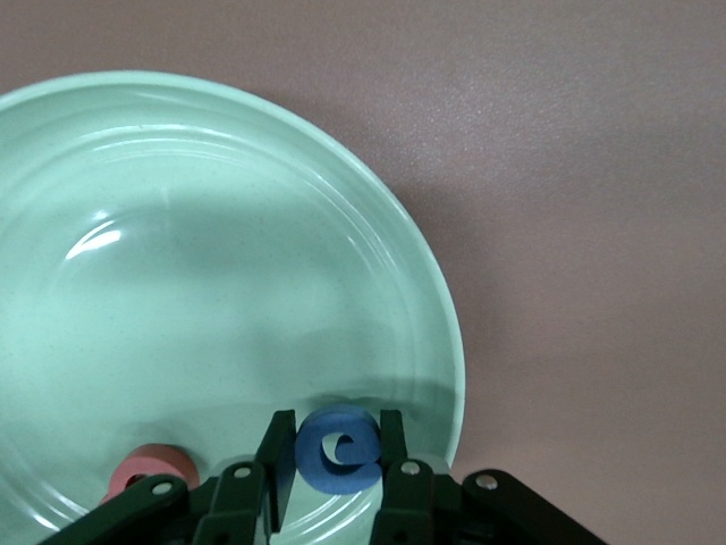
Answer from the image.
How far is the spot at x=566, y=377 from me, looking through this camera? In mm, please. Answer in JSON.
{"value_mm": 167}
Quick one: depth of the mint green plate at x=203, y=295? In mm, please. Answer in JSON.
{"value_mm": 157}
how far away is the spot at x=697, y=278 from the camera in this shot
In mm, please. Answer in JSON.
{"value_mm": 159}
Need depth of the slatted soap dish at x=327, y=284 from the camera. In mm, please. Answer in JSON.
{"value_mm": null}
